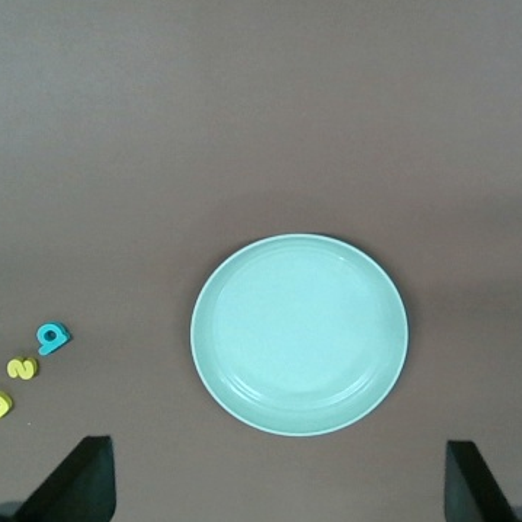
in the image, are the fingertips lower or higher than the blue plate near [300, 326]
In the image, the fingertips appear lower than the blue plate near [300, 326].
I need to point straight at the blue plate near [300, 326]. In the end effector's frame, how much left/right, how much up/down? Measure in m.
The gripper should go 0.01 m left and 0.06 m down.
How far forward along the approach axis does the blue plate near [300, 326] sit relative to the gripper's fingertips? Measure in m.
Something like 0.36 m.
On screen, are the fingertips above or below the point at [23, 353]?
The fingertips appear below the point at [23, 353] in the image.
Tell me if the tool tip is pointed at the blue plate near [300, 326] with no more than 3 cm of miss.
no
